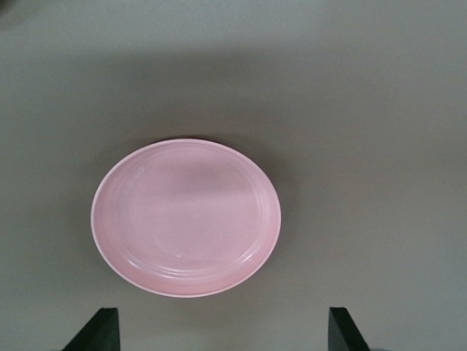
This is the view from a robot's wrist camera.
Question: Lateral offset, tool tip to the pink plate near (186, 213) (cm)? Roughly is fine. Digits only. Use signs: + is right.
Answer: -6

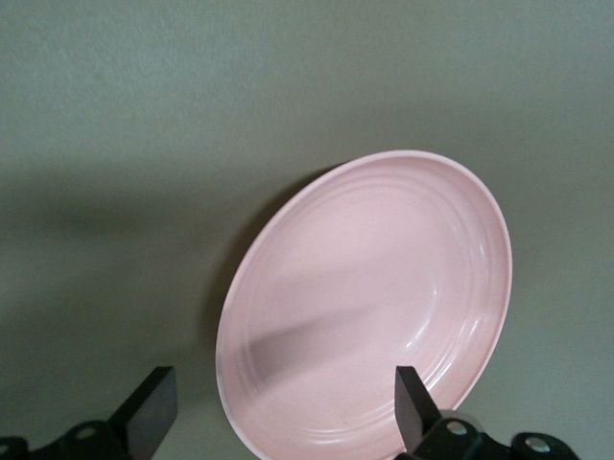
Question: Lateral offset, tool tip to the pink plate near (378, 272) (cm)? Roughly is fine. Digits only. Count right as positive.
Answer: 5

